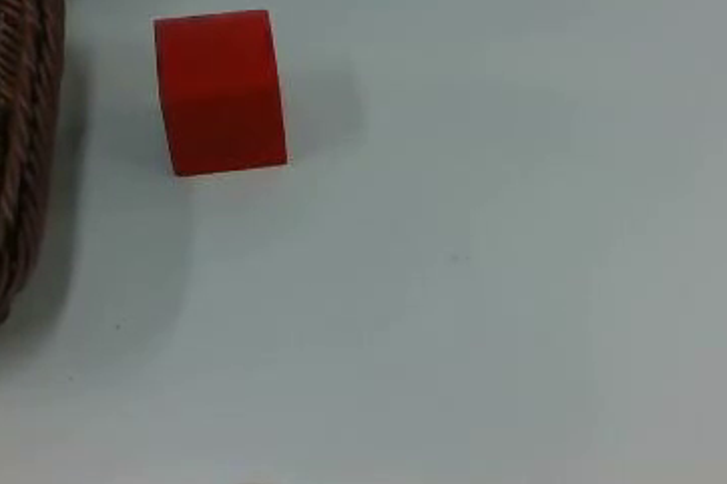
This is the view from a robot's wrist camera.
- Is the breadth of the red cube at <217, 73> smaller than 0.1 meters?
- yes
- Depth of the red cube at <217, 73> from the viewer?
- The red cube at <217, 73> sits about 19.5 inches away.
